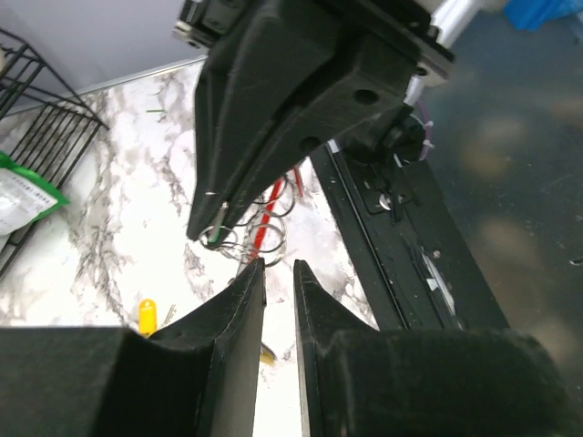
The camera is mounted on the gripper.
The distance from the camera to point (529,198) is 51.8 cm.
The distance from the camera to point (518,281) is 48.0 cm.
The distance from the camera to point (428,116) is 55.9 cm.
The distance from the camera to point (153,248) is 49.3 cm.
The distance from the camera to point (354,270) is 48.6 cm.
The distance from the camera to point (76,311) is 46.6 cm.
